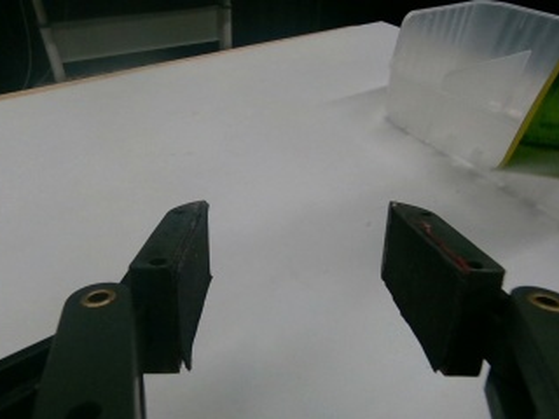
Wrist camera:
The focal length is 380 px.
Q: Do you have the container in sight? Write 1 for yes and 0 for no.
A: 1
Q: From the camera, how far is the spot at pixel (271, 131)? Round it.
A: 14 inches or so.
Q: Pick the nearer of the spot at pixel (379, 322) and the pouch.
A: I don't see any pouch in this image.
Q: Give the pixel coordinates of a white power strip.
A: I don't see the white power strip anywhere in the frame.
Q: Depth-wise, the spot at pixel (203, 156) or the spot at pixel (289, 119): which comes first?
A: That would be the spot at pixel (203, 156).
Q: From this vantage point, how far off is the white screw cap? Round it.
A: No white screw cap in view, so I can't say.
